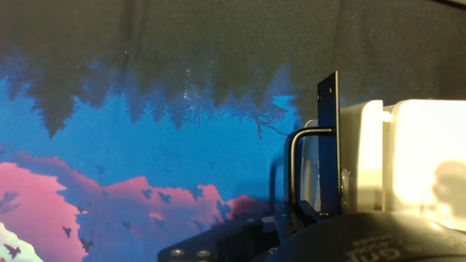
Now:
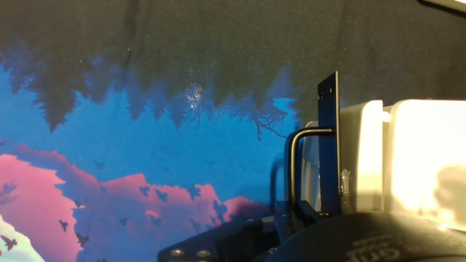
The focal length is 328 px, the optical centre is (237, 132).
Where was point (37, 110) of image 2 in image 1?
[35, 117]
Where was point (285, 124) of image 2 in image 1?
[285, 121]
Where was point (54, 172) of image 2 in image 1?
[55, 178]
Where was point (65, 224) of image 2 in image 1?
[69, 230]
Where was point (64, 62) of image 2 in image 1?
[61, 67]
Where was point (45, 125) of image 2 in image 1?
[44, 131]
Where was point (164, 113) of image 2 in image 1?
[163, 115]
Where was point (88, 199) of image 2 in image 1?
[90, 204]
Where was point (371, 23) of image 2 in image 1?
[368, 18]
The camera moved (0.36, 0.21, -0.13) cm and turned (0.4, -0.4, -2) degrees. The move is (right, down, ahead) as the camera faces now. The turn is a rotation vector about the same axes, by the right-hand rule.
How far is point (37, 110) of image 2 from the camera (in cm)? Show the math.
Same point in image 1: (35, 117)
Lens distortion: small
Without the rotation = (35, 117) rotated by (-0.4, 0.4, 2) degrees = (39, 112)
Parallax in x = 39 - 37 = 2 px, too small to triangulate
Estimated depth ≈ 36.2 cm
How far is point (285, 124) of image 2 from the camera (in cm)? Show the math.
Same point in image 1: (285, 121)
Lens distortion: small
Without the rotation = (285, 121) rotated by (-0.4, 0.4, 2) degrees = (288, 125)
Parallax in x = 288 - 285 = 3 px, too small to triangulate
Estimated depth ≈ 37.6 cm
